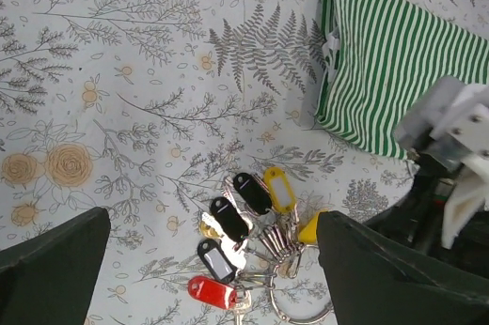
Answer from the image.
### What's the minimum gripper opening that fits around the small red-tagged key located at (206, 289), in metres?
It's about 0.023 m across.

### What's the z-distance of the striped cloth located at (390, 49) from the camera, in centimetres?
41.8 cm.

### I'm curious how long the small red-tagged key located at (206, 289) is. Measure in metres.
Somewhere around 0.050 m.

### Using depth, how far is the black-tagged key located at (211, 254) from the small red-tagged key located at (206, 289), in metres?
Looks like 0.034 m.

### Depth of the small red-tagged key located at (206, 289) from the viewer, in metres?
Around 0.347 m.

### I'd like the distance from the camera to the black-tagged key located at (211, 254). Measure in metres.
It's 0.351 m away.

